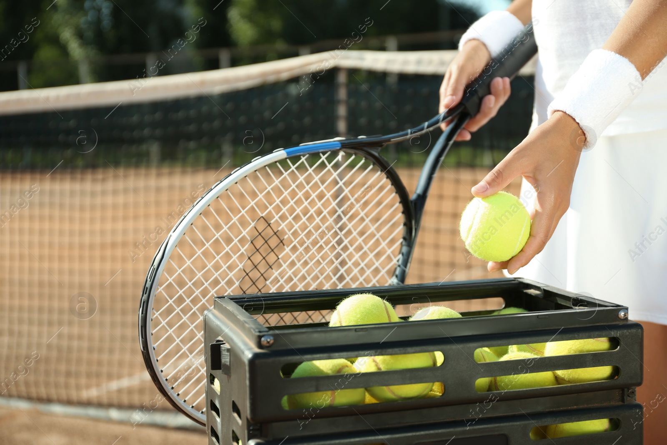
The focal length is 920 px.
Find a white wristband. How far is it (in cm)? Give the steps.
Position in the image: (597, 93)
Edge pixels: (577, 123), (622, 56)
Span in the image = sqrt((622 - 577)^2 + (123 - 56)^2) = 81 px
Actual span ≈ 6.7 cm
Distance from the camera = focal length * actual span / span in the image = 920 * 6.7 / 81 = 76.1 cm
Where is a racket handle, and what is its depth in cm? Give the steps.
Position in the image: (500, 69)
Edge pixels: (463, 108), (532, 25)
Span in the image = sqrt((532 - 463)^2 + (108 - 25)^2) = 108 px
Actual span ≈ 11.8 cm
Distance from the camera = focal length * actual span / span in the image = 920 * 11.8 / 108 = 100.5 cm
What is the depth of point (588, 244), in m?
0.938
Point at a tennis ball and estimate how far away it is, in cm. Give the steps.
Position in the image: (397, 365)
Edge pixels: (355, 368), (434, 365)
Span in the image = sqrt((434 - 355)^2 + (368 - 365)^2) = 79 px
Actual span ≈ 5.9 cm
Distance from the camera = focal length * actual span / span in the image = 920 * 5.9 / 79 = 68.7 cm
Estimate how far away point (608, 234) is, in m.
0.926
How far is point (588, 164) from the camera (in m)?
0.941
